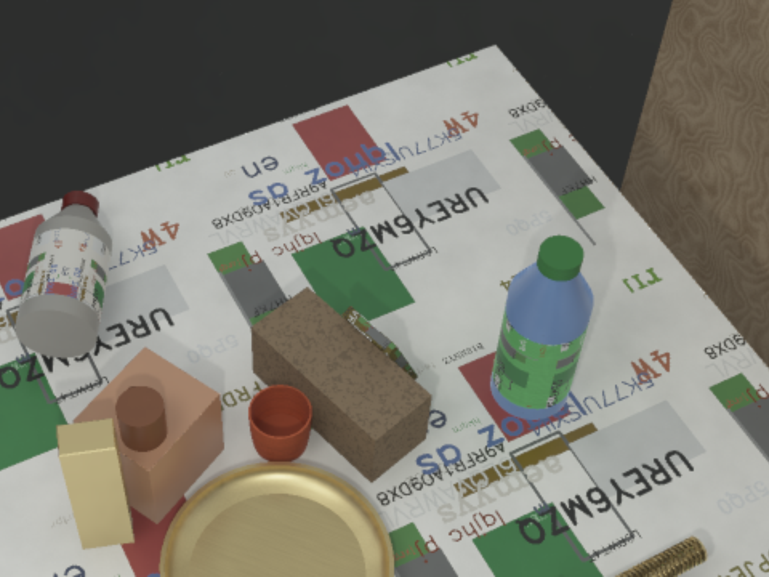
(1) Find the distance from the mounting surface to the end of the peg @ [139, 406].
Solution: about 1.3 inches
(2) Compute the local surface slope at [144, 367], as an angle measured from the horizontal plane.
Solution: about 0 deg
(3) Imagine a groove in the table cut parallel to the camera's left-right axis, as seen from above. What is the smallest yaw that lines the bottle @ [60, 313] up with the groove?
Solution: about 89 deg
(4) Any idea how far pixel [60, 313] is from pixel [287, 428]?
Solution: about 7.5 inches
